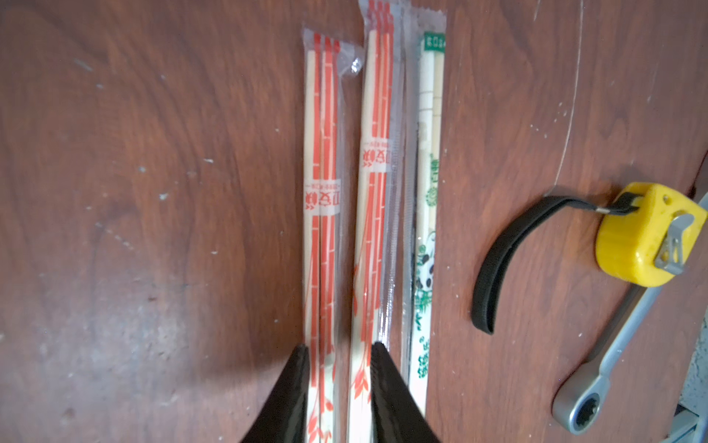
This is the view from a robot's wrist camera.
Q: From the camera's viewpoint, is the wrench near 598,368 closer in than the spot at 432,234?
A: No
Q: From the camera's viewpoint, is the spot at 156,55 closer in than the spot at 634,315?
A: Yes
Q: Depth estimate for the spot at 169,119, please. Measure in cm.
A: 7.5 centimeters
